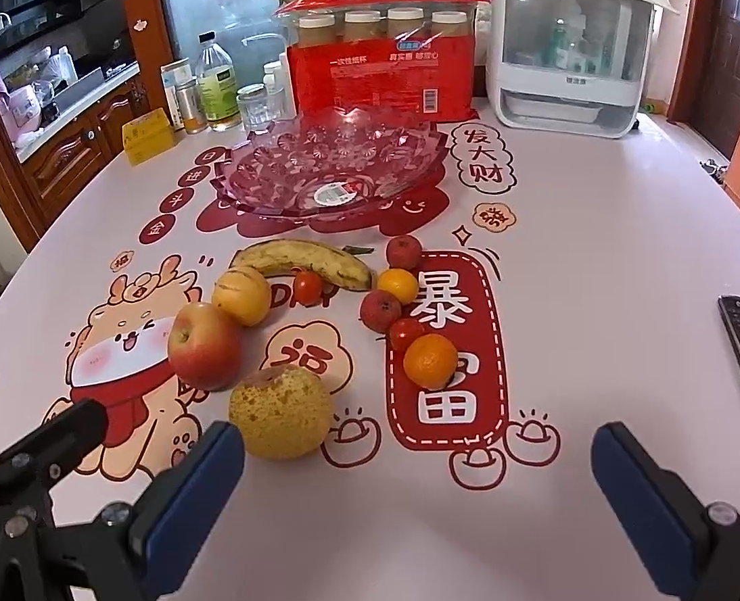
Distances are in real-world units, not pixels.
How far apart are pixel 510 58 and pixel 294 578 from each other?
67.4cm

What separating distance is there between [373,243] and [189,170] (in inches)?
15.41

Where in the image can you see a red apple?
(205, 345)

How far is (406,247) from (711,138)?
3.197 meters

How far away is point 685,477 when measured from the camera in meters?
0.224

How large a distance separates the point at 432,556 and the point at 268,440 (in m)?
0.129

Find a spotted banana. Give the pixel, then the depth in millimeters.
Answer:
(308, 259), 386 millimeters

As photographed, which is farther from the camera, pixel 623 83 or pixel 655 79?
pixel 655 79

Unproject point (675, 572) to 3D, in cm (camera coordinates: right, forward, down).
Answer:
(6.1, 5.3, 5.7)

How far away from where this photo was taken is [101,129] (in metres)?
1.450

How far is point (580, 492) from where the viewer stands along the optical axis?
0.780ft

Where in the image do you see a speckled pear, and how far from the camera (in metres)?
(279, 412), 0.249 metres

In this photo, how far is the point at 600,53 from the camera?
48.1cm

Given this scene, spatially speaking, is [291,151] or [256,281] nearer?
[256,281]

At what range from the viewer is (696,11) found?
1.664 meters

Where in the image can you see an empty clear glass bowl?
(329,157)

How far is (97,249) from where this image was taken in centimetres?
50.7

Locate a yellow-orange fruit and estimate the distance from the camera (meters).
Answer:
[242, 296], 0.341 meters

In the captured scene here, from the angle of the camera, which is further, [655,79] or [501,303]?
[655,79]

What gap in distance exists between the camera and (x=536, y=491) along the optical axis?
0.245 m

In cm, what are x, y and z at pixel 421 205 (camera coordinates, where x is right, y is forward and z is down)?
(6.0, 47.5, -11.2)

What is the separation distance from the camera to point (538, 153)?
0.549 m
